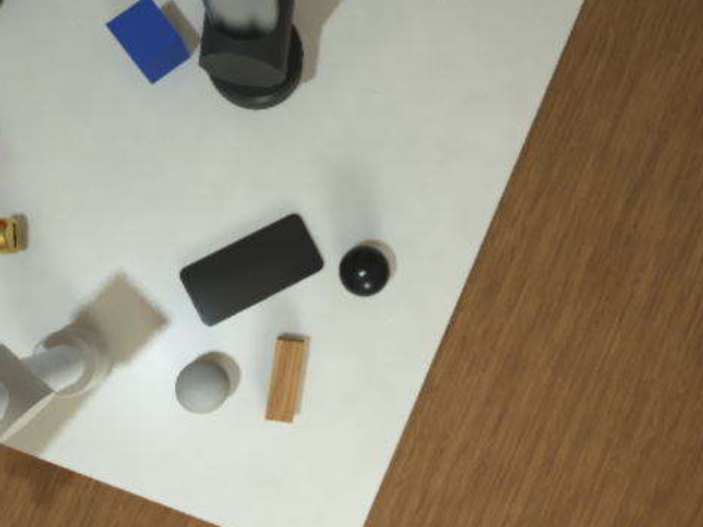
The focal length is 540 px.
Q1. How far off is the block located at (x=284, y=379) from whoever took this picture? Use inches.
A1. About 23 inches from the camera.

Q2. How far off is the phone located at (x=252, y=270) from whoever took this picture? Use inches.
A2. About 24 inches from the camera.

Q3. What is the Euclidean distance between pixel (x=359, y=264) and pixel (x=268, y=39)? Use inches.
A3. 9 inches or so.

